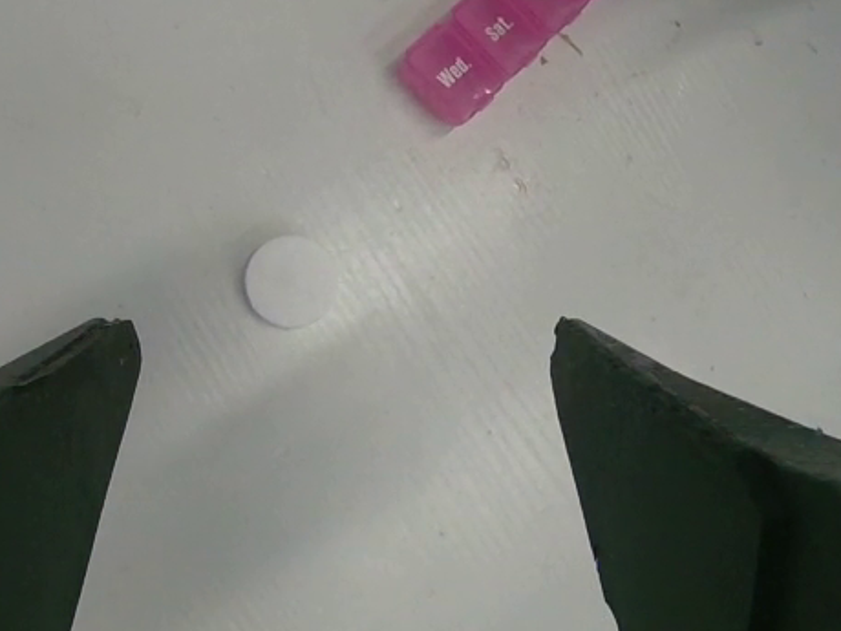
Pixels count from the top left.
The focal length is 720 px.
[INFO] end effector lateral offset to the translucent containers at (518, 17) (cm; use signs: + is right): 7.5
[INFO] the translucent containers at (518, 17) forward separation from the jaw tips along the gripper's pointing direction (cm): 19.2
